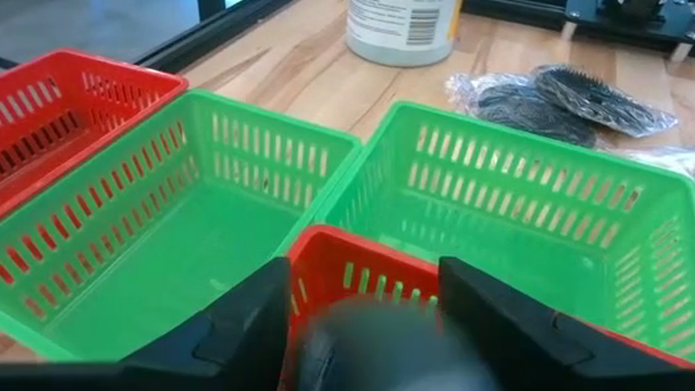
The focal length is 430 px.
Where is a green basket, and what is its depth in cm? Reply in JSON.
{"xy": [124, 248], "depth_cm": 22.9}
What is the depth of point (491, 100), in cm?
34.5
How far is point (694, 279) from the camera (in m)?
0.17
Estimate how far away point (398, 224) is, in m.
0.25
